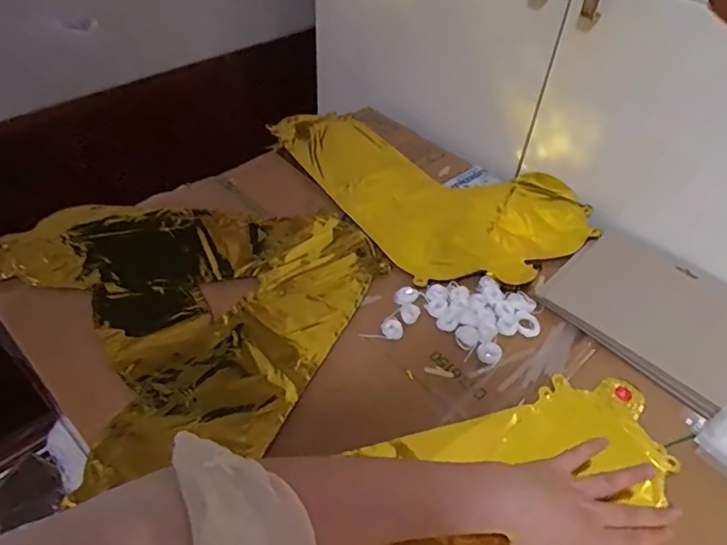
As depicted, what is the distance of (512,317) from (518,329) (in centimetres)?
1.5

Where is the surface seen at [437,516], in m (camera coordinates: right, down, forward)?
(0.048, 0.159, 0.355)

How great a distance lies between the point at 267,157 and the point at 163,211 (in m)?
0.168

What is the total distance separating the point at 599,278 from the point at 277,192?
1.322 feet

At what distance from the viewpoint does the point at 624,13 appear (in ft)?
1.820

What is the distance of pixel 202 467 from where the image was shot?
323 mm

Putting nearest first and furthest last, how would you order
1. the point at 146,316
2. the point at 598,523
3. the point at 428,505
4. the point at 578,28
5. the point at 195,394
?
the point at 428,505 < the point at 598,523 < the point at 195,394 < the point at 146,316 < the point at 578,28

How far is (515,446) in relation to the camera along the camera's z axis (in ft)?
1.559

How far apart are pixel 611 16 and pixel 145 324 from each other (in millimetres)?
567

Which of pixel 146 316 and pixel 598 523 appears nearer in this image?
pixel 598 523

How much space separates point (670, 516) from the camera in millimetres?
427

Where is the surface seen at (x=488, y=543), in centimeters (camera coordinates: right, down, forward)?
(9.7, 21.0, 42.3)

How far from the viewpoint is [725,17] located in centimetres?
49.2

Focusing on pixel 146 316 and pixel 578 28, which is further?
pixel 578 28

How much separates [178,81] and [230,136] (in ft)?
0.685

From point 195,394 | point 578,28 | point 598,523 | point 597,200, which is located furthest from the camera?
point 597,200

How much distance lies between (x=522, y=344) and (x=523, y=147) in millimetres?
299

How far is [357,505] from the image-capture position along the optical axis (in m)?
0.347

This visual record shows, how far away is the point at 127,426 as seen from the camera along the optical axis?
0.464m

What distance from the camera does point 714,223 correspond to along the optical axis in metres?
0.594

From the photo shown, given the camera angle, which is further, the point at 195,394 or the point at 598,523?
the point at 195,394

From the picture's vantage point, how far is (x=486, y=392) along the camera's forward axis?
1.656 ft

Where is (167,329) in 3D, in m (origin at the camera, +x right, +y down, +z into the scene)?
(-0.190, 0.055, 0.531)
